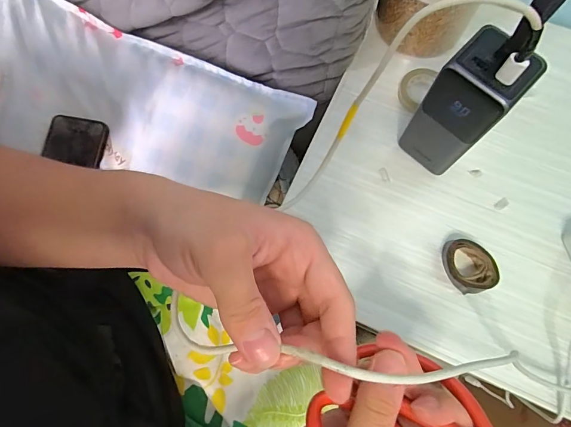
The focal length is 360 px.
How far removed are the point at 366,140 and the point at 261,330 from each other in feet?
0.872

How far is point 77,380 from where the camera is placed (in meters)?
0.270

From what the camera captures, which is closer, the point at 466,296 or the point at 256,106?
the point at 466,296

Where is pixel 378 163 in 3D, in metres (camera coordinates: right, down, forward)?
(0.094, -0.051, 0.369)

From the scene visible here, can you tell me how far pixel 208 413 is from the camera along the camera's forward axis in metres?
0.366

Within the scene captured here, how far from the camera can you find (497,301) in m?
0.331

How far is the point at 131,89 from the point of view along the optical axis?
1.417 ft

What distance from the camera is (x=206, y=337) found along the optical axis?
360 mm

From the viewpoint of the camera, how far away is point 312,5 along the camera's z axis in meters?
0.340

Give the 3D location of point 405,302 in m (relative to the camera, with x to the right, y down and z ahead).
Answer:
(0.109, 0.081, 0.331)

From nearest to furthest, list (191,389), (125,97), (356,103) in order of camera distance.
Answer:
(356,103), (191,389), (125,97)

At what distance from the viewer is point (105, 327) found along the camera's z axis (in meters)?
0.329

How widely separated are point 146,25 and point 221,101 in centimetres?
13.7

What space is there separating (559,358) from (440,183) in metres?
0.183

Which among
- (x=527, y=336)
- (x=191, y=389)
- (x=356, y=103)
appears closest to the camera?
(x=356, y=103)

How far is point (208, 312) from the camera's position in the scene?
14.57 inches

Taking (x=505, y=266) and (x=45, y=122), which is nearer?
(x=505, y=266)

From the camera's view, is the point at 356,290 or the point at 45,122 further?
the point at 45,122

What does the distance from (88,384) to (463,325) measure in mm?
315

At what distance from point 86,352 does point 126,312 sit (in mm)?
76

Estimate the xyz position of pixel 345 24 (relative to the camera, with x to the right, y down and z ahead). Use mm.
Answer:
(57, -179, 344)

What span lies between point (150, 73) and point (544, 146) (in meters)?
0.441

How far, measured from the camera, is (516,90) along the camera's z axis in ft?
0.787
